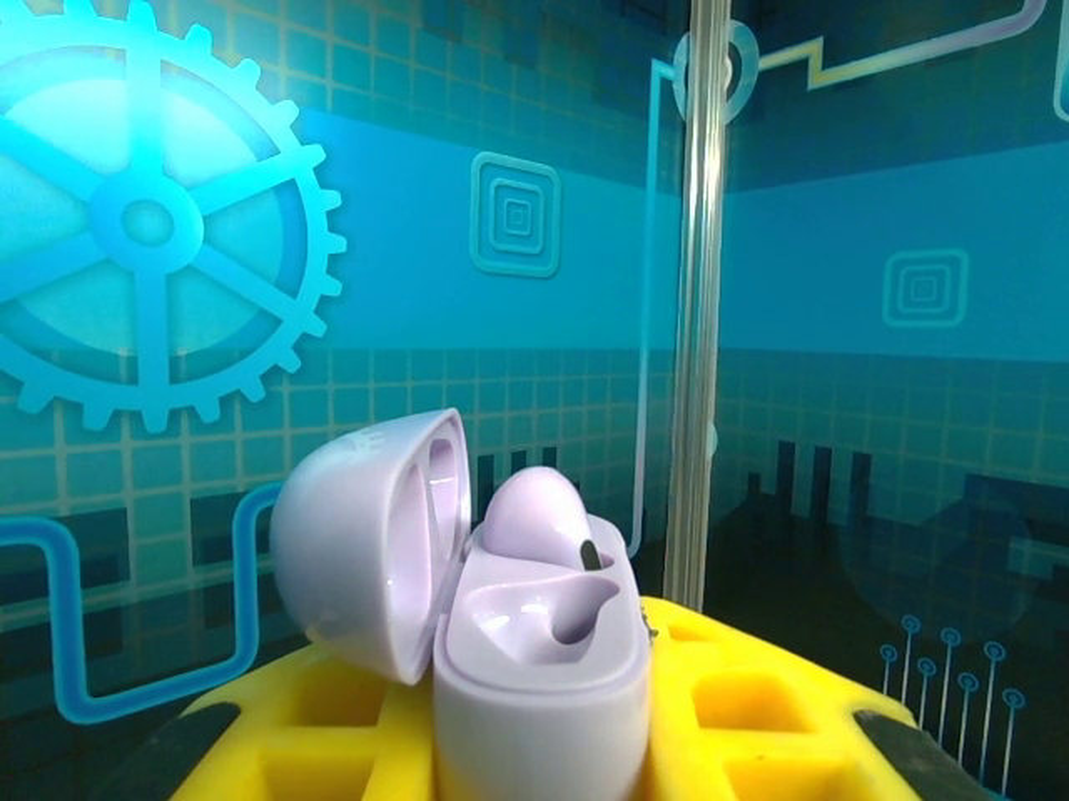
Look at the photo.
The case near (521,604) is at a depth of 6.7 cm.
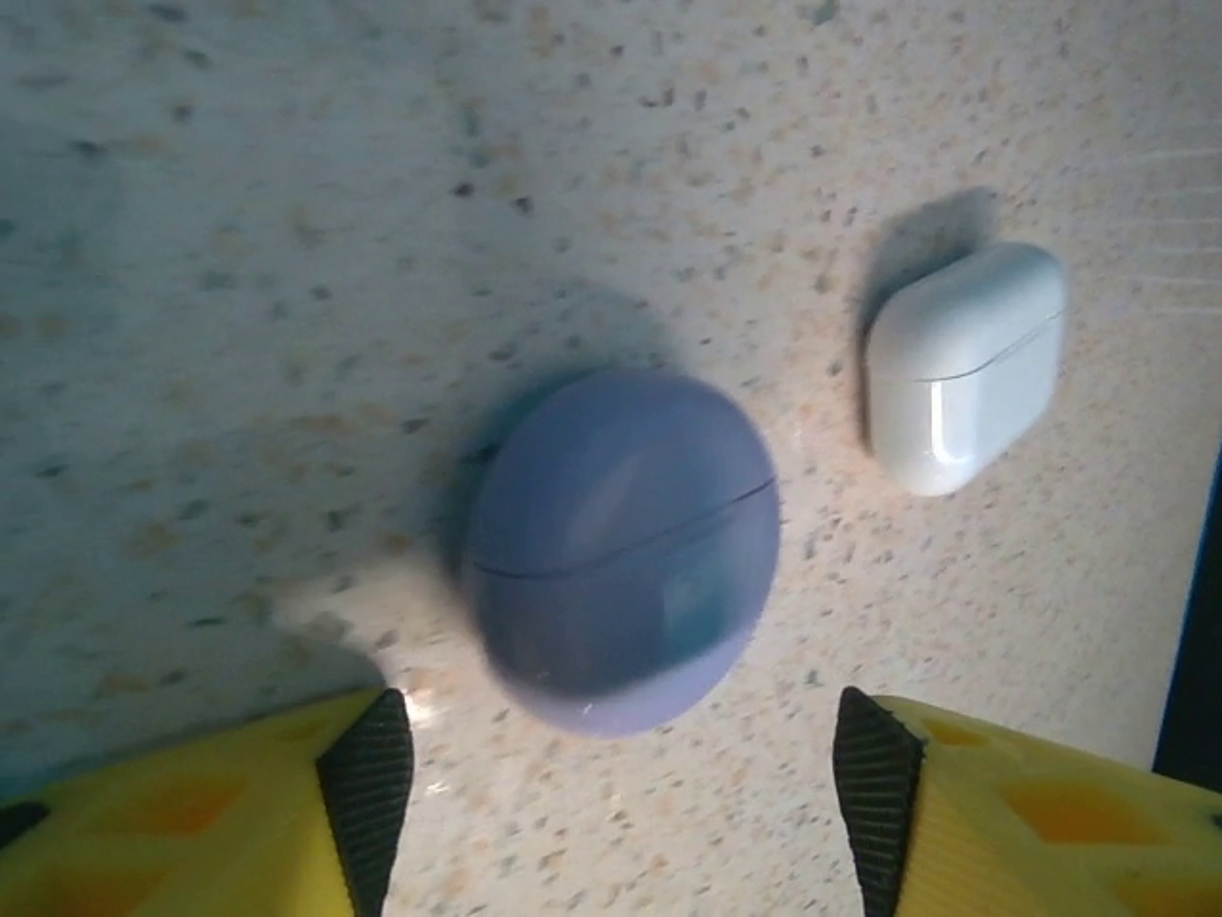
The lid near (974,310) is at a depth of 13.7 cm.
